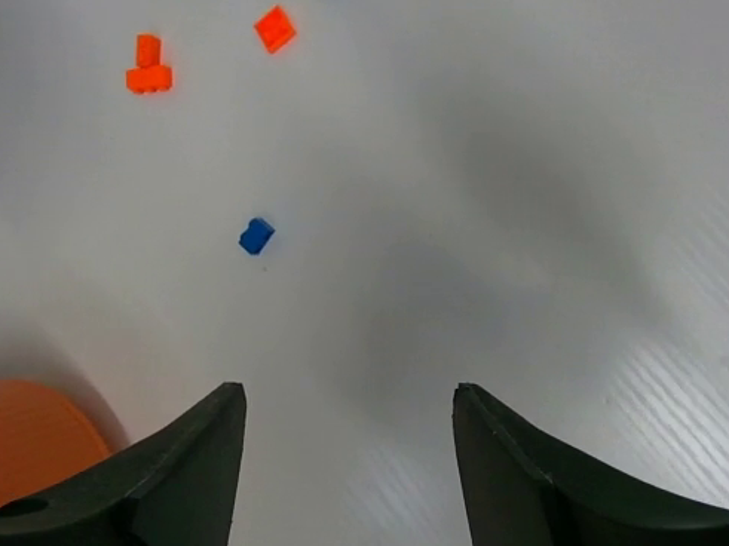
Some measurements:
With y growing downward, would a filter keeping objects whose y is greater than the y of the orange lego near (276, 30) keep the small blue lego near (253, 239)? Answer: Yes.
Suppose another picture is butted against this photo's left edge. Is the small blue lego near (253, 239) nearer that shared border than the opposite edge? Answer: Yes.
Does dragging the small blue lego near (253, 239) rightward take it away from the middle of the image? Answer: No.
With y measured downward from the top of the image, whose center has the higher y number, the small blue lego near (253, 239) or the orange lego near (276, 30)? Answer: The small blue lego.
